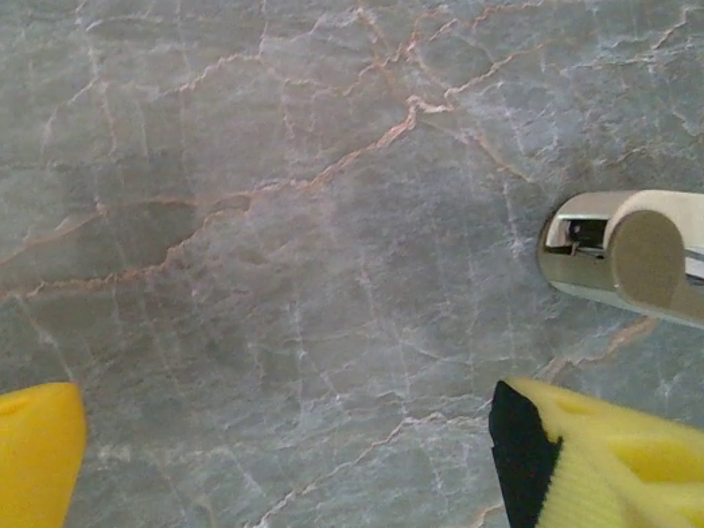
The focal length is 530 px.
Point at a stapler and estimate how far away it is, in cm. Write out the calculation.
Position in the image: (633, 251)
Endpoints: (627, 191), (627, 309)
Size in pixels = 309 - 191 = 118 px
Actual size: about 3.2 cm
Distance from the camera = focal length * actual size / size in pixels = 530 * 3.2 / 118 = 14.4 cm
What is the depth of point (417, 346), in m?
0.15
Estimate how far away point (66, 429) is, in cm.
8.9
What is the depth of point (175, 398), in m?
0.14
